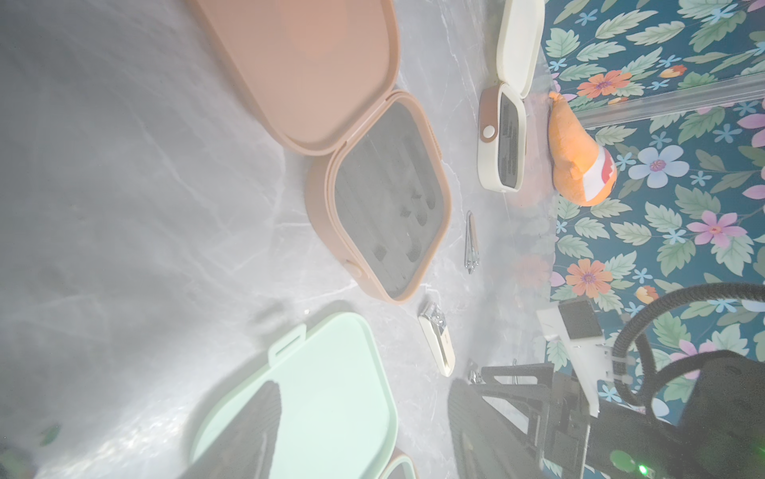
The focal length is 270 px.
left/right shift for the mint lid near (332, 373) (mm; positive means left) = 23
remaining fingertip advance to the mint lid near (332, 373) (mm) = 47
